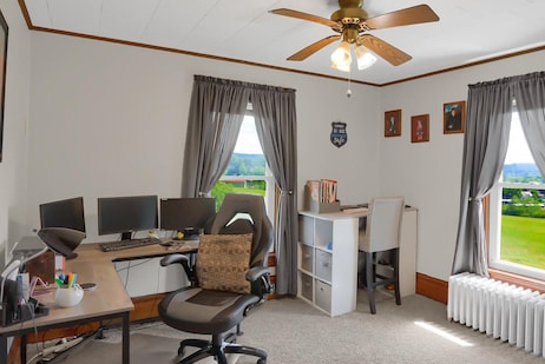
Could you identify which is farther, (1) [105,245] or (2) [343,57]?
(1) [105,245]

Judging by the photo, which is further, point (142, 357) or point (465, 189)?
point (465, 189)

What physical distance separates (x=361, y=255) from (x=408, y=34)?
258 centimetres

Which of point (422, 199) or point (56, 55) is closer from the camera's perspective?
point (56, 55)

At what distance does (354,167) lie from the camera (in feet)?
15.1

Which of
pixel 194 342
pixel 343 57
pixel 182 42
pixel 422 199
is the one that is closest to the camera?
pixel 343 57

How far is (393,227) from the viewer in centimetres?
389

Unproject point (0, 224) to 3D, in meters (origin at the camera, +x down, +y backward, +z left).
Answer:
(0.23, -2.26, 1.50)

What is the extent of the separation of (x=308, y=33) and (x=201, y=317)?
2.20 meters

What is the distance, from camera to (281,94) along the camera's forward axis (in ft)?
13.3

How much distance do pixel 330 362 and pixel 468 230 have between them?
1860 mm

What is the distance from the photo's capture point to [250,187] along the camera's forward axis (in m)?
4.17

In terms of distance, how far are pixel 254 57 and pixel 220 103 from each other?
559 mm

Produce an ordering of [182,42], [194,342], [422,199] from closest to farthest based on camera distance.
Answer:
[194,342] < [182,42] < [422,199]

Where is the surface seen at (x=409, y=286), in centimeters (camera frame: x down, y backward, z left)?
(119, -416, -156)

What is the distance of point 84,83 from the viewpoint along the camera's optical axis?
132 inches

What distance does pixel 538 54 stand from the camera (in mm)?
2976

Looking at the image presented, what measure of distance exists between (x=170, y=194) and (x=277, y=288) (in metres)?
1.48

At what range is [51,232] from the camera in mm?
2019

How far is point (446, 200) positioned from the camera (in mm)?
3850

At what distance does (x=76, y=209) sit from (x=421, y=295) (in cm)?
352

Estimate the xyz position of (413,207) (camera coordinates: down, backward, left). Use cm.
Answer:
(30, -423, -164)

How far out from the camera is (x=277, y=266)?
13.3 ft
